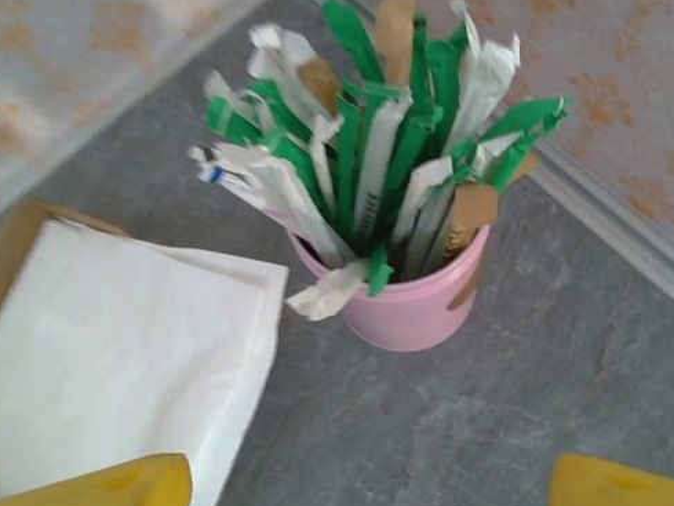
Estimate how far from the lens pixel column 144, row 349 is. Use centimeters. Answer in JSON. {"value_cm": 39.4}
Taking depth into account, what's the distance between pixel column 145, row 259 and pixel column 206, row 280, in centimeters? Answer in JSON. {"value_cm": 6.8}
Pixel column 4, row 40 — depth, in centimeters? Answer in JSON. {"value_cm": 45.7}
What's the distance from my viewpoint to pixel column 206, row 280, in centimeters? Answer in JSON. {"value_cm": 36.0}
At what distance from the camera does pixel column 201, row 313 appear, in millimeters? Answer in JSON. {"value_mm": 361}
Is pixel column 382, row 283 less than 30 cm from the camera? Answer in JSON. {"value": true}
